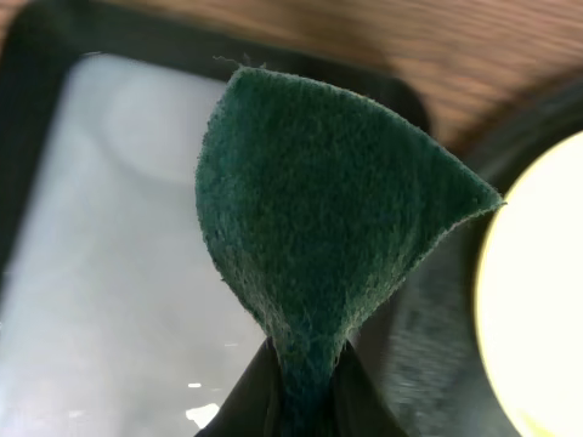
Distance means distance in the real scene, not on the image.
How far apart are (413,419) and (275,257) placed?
164mm

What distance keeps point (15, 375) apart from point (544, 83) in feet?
1.03

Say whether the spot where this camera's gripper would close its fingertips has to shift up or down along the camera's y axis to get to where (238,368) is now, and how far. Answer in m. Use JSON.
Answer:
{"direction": "down", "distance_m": 0.040}

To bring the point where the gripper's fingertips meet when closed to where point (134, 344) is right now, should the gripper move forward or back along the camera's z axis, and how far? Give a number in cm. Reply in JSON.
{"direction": "forward", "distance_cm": 10.0}

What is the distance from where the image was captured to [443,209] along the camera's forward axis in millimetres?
80

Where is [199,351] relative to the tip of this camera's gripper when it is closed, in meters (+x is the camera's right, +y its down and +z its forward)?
(-0.048, 0.032, 0.100)

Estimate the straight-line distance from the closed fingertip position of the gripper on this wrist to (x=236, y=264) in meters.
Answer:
0.03

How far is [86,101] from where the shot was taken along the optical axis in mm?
202

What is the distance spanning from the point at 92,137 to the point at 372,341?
170 millimetres

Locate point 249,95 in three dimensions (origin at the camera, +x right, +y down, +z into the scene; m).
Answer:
(-0.009, -0.026, 0.083)

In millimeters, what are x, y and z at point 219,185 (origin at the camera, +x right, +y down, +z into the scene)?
(-15, -7, 86)

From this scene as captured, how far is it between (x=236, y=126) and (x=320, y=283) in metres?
0.04

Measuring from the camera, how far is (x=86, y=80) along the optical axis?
0.20m

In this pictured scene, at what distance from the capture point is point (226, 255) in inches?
3.36

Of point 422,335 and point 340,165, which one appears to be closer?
point 340,165

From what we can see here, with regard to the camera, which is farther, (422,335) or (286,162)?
(422,335)

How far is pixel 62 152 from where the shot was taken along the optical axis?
0.20 m

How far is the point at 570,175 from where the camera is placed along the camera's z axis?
0.20 m

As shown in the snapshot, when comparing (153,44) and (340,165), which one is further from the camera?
(153,44)

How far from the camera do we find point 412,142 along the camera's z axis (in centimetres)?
8.0

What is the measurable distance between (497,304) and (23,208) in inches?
9.53

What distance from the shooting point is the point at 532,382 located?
0.654 ft

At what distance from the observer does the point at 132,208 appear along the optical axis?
0.654 ft

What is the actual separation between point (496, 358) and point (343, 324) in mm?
162

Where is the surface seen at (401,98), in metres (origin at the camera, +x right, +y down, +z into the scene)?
(0.050, -0.054, 0.177)
